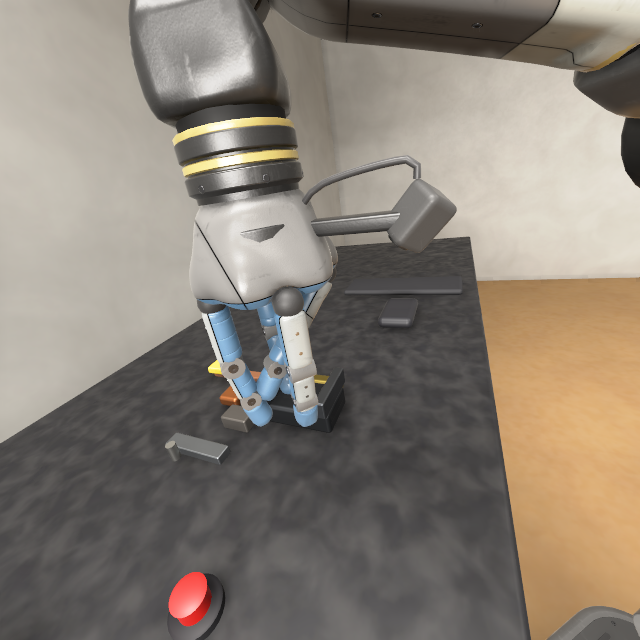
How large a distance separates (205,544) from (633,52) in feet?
1.87

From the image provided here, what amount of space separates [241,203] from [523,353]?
247.1 cm

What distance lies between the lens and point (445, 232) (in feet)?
11.01

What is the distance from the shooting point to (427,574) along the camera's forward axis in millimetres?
334

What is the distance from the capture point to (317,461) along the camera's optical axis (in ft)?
1.61

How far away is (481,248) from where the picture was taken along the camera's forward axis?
10.795 feet

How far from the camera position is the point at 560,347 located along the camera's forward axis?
209.8 cm

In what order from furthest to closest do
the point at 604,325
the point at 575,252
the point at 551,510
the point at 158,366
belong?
the point at 575,252, the point at 604,325, the point at 551,510, the point at 158,366

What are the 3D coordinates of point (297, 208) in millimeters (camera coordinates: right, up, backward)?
(-11, 54, -143)

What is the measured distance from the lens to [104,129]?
1.20 metres

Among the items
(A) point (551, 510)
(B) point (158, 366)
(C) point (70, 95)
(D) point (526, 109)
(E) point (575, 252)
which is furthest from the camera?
(E) point (575, 252)

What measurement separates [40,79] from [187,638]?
5.154 feet

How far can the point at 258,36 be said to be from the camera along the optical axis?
0.11 m

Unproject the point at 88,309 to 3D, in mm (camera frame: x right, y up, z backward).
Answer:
(-905, 41, -1168)

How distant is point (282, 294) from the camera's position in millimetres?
144

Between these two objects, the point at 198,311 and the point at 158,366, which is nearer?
the point at 158,366

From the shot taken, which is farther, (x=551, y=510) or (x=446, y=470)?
(x=551, y=510)

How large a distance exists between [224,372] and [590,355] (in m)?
2.58

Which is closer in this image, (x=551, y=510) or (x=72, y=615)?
(x=72, y=615)

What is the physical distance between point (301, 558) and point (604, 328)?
9.315 ft

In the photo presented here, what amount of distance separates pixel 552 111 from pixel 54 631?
12.863ft

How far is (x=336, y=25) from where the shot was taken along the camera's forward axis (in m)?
0.13

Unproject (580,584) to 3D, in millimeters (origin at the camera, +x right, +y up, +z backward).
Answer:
(846, -859, -969)
